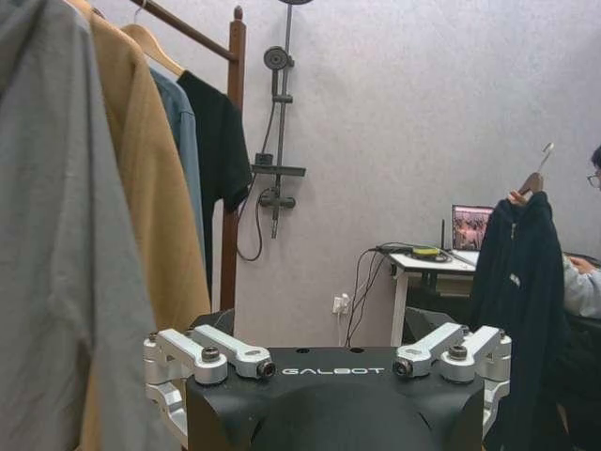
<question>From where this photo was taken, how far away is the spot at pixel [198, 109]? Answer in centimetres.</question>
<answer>75.9 cm</answer>
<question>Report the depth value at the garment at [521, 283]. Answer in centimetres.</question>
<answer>94.2 cm</answer>
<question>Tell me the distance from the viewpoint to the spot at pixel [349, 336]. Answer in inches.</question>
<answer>83.6 in</answer>
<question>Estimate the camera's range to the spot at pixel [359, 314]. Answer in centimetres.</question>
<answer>211.0 cm</answer>
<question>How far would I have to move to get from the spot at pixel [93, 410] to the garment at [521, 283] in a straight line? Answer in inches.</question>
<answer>37.8 in</answer>
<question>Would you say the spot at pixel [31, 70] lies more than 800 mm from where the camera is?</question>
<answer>No</answer>
